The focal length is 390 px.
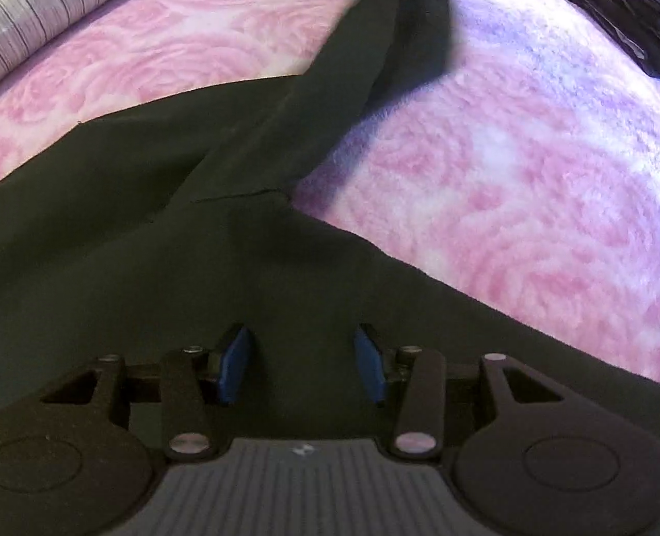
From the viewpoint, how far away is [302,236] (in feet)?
0.559

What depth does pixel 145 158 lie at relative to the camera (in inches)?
7.19

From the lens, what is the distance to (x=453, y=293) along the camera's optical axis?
16.4 centimetres

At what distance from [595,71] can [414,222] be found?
0.956ft

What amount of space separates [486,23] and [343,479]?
385mm

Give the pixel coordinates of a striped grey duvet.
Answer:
[1,13]

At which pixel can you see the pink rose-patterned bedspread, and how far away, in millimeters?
(542, 200), 207 millimeters

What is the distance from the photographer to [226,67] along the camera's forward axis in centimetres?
24.1

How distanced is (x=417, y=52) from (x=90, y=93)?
25.4cm

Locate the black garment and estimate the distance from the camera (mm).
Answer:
[104,246], 162 mm

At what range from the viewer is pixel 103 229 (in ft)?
0.554

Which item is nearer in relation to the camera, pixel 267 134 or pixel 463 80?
pixel 267 134

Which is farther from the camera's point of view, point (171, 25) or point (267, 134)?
point (171, 25)

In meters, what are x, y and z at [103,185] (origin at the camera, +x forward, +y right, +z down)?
(0.172, -0.118, -0.042)

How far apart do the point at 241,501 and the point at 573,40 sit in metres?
0.469

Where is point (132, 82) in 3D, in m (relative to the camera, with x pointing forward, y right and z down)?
(0.233, -0.146, -0.137)

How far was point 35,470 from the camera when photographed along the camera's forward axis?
0.043m

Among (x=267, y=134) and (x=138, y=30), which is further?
(x=138, y=30)

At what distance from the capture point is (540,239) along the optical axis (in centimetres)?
19.5

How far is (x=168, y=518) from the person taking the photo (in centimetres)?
4.3
